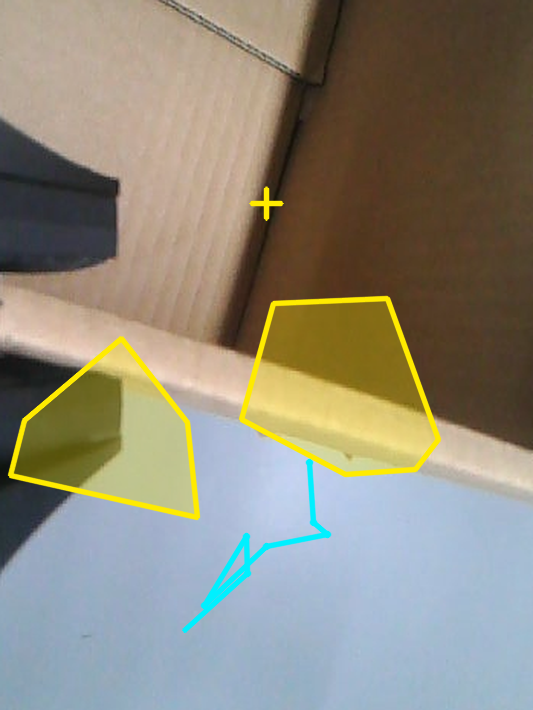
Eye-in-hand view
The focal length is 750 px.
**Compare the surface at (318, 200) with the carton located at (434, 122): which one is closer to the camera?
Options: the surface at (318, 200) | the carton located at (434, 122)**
the carton located at (434, 122)

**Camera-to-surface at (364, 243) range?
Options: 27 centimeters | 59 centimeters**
27 centimeters

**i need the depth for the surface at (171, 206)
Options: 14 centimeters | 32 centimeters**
32 centimeters

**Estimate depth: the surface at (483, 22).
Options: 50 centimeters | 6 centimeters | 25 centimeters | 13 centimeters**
25 centimeters

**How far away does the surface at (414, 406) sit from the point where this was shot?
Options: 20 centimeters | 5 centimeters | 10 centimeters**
20 centimeters

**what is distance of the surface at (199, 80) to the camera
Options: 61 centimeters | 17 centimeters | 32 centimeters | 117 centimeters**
32 centimeters

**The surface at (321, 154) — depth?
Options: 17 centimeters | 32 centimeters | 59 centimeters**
32 centimeters

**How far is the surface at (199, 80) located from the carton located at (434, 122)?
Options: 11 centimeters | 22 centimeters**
11 centimeters

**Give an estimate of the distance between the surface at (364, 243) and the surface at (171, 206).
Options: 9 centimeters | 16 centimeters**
9 centimeters

